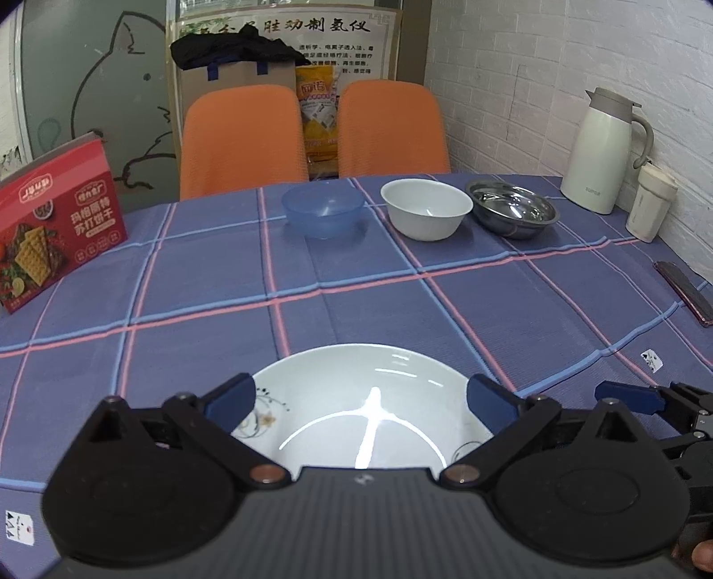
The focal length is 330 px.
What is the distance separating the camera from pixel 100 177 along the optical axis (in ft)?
1.00

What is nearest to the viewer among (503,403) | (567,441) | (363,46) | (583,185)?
(567,441)

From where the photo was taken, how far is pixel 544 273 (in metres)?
0.36

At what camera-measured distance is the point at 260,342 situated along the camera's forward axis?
0.26 meters

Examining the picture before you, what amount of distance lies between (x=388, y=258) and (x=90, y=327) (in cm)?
33.7

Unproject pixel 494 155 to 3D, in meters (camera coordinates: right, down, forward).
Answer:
(0.419, -0.462, 0.964)

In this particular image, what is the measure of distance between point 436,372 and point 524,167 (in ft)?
2.94

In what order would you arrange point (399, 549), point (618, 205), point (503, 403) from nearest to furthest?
point (399, 549)
point (503, 403)
point (618, 205)

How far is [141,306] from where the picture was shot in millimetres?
283

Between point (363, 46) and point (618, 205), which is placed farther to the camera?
point (363, 46)

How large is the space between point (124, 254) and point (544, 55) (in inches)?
41.16

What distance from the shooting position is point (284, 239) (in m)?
0.39

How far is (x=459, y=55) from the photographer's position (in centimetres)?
96.6

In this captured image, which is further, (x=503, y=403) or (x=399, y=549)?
(x=503, y=403)

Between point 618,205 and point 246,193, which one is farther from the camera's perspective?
point 618,205

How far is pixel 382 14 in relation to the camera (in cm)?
99.6

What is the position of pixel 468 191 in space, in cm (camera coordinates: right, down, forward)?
(14.0, -14.6, 43.0)

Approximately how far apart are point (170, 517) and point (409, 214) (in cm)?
35.3

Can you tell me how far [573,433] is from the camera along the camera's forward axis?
0.255ft

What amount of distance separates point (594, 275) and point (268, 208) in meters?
0.47

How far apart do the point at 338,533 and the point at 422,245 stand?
1.208 ft

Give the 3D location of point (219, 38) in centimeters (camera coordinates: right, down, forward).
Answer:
(-51.3, -90.1, 80.7)

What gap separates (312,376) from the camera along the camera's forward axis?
0.20 metres
